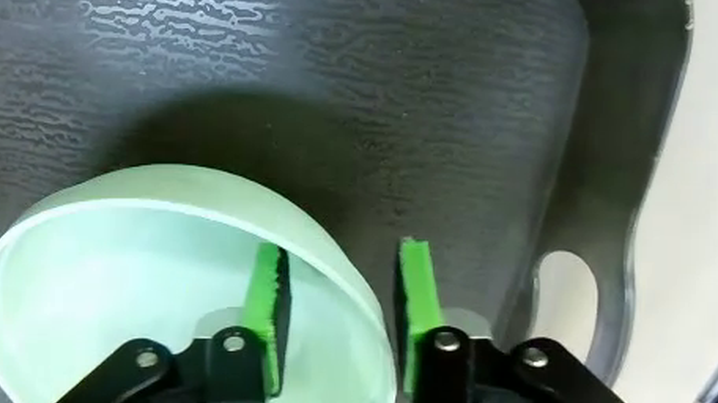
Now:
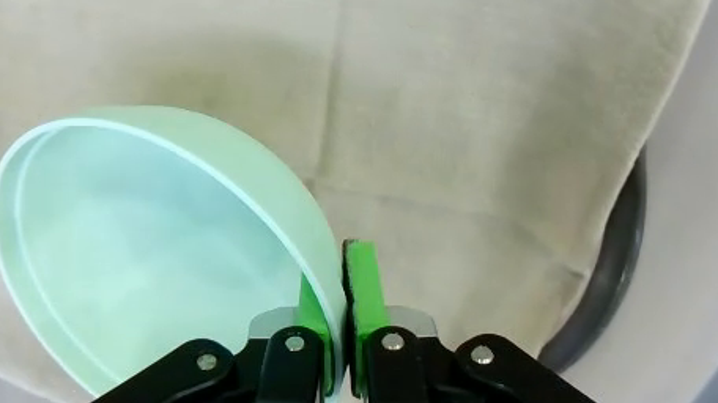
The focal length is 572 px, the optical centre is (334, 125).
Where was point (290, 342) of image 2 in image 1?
on the gripper
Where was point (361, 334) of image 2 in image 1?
on the gripper
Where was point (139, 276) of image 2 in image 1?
out of view
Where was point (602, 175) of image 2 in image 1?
[591, 267]
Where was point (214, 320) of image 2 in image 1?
out of view
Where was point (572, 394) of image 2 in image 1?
on the gripper
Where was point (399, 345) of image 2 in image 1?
on the gripper
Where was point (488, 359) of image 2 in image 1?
on the gripper
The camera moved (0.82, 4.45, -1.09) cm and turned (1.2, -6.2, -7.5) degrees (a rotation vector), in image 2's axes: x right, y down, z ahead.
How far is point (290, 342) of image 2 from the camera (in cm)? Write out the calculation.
Match in image 1: it moves with the camera, so can't triangulate
Estimated depth ~ 10.5 cm
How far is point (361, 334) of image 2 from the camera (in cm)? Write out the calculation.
Match in image 1: it moves with the camera, so can't triangulate
Estimated depth ~ 11.2 cm
